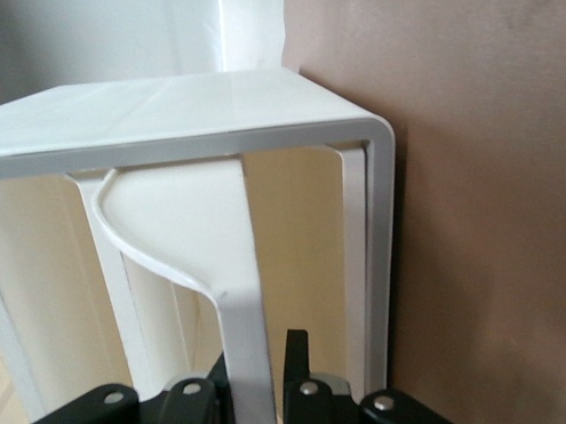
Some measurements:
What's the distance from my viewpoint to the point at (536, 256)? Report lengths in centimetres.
13.4 cm
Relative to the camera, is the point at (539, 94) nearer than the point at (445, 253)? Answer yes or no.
yes
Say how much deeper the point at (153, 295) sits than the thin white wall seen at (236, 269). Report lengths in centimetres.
12.1 cm
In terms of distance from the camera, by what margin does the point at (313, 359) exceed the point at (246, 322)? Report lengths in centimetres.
20.2 cm
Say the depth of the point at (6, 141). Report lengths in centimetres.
23.3 cm
